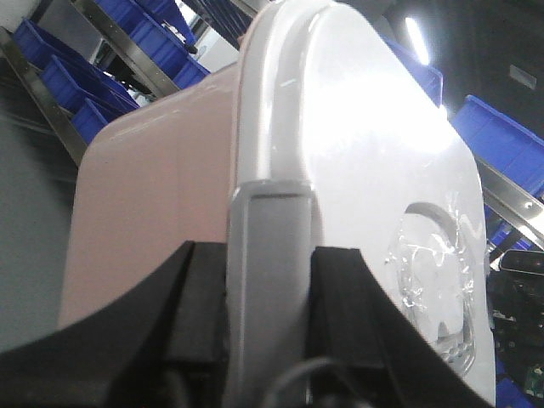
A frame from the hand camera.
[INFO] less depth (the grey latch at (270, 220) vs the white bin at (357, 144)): The grey latch.
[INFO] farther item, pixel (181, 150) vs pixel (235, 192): Pixel (181, 150).
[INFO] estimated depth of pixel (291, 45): 0.121 m.
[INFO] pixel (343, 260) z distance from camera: 0.102 m.
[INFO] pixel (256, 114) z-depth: 0.109 m.
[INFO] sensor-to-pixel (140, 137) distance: 0.205 m.
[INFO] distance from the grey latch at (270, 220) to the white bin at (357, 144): 0.064 m.
